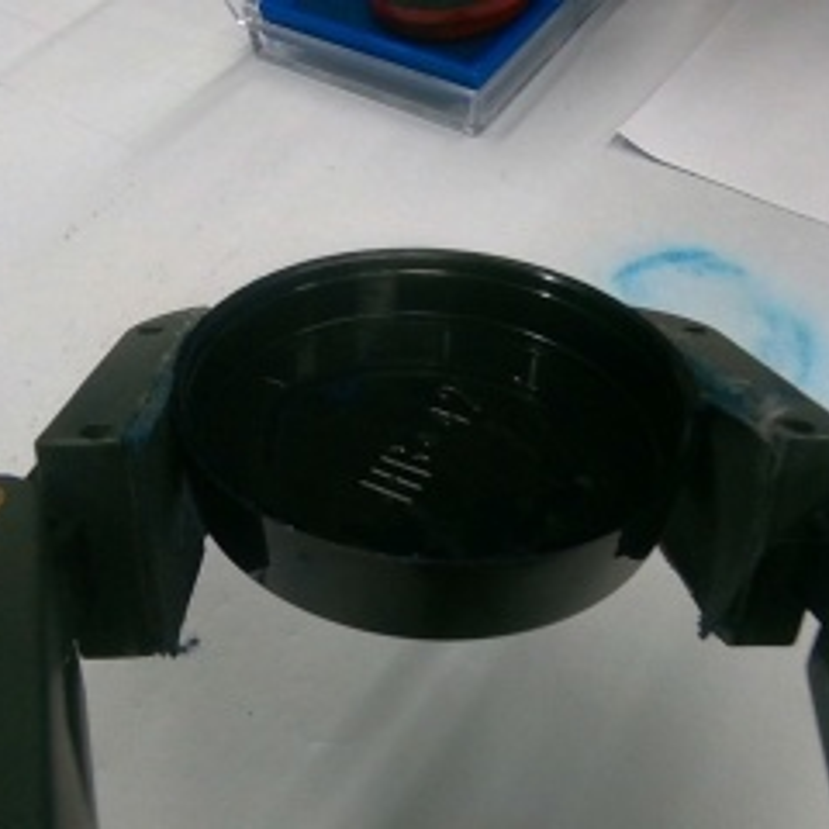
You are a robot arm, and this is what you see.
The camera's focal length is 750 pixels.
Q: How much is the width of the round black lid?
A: 2.3 inches.
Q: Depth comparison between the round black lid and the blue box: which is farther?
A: The blue box.
